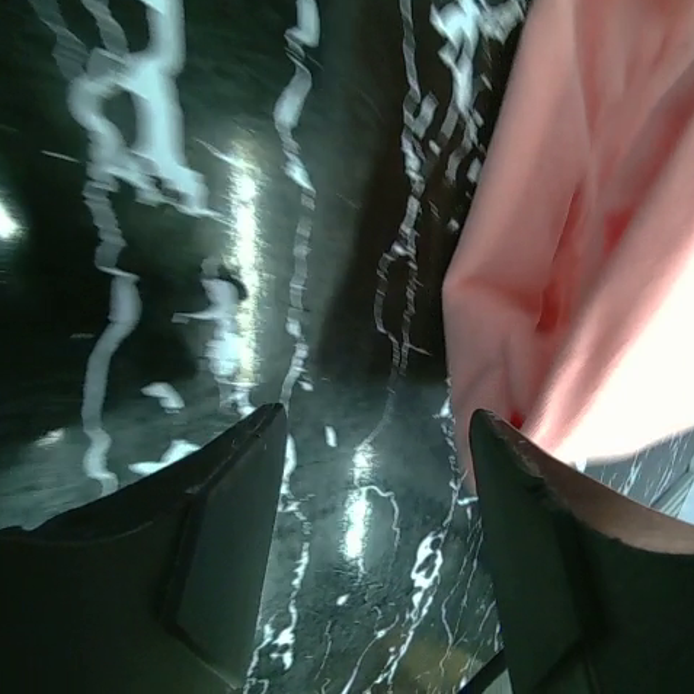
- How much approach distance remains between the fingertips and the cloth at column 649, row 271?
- about 0.044 meters
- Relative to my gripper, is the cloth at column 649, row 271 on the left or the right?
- right
